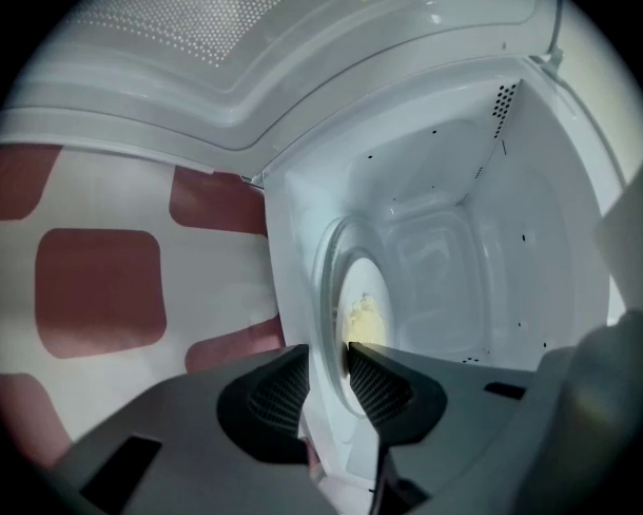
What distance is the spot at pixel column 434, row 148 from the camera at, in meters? 0.12 meters.
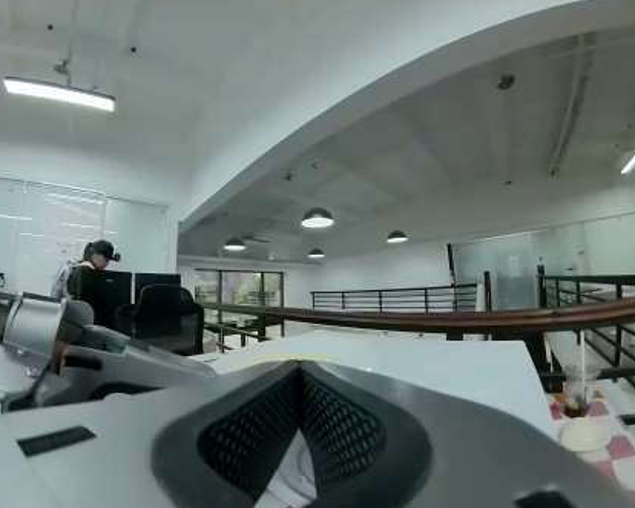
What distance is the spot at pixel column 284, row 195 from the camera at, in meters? 4.68 meters.
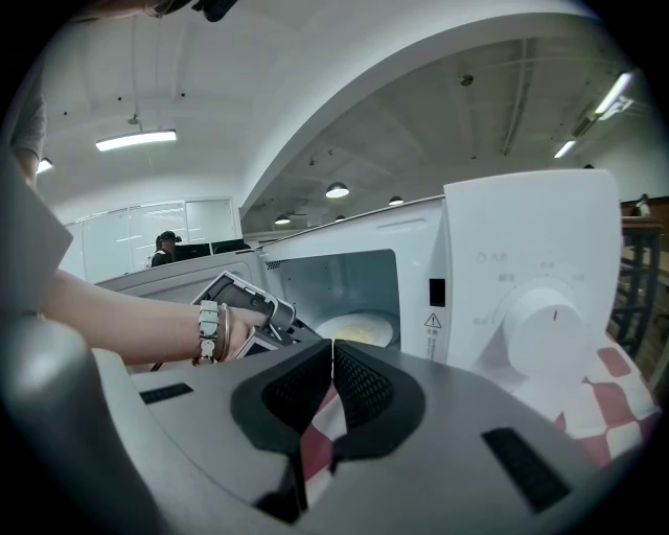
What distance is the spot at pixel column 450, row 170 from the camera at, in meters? 3.60 meters.
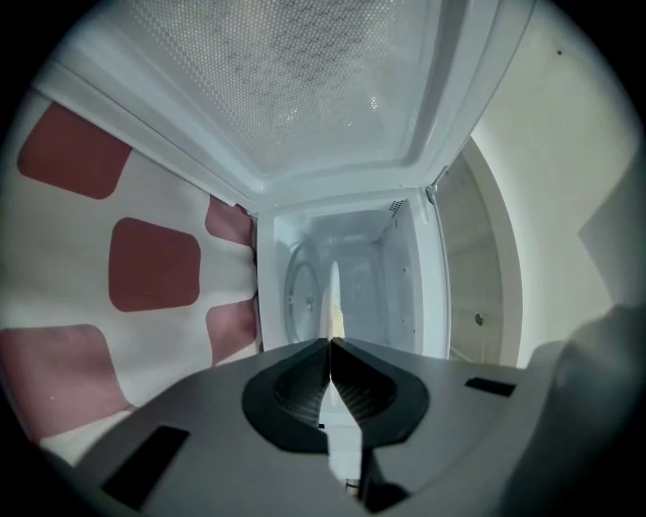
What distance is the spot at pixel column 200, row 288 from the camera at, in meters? 0.12 meters.
